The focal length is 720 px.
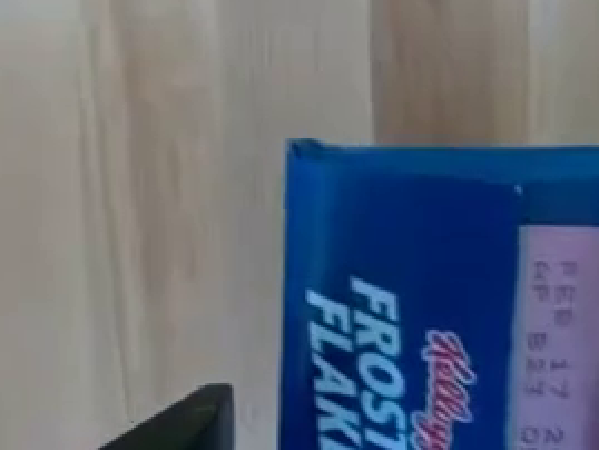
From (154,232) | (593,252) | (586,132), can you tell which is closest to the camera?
(593,252)

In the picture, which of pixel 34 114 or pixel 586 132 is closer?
pixel 586 132

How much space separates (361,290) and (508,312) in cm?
1.8

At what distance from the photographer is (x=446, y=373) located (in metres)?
0.088

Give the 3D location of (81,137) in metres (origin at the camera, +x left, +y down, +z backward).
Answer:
(0.065, -0.026, -0.225)

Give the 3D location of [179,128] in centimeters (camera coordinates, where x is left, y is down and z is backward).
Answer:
(3.5, -2.8, -21.9)

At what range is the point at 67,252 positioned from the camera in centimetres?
22.6

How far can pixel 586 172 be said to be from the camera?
0.085 m

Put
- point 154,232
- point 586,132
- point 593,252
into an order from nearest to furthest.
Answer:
1. point 593,252
2. point 586,132
3. point 154,232

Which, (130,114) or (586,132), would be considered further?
(130,114)

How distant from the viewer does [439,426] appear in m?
0.089

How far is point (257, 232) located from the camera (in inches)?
8.49

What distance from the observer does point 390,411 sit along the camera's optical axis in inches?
3.55

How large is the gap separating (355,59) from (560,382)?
14.2cm

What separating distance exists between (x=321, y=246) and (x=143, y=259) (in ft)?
0.456

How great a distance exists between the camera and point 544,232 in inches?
3.35

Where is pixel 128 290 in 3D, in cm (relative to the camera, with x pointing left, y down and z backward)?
(5.2, 2.0, -22.3)

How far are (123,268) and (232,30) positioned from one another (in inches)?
3.05

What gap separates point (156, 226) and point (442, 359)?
0.147m

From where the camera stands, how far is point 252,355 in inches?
8.52

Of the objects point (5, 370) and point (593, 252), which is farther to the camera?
point (5, 370)

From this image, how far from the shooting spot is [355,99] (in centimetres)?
21.0

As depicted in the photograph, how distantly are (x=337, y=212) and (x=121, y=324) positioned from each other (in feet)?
0.486
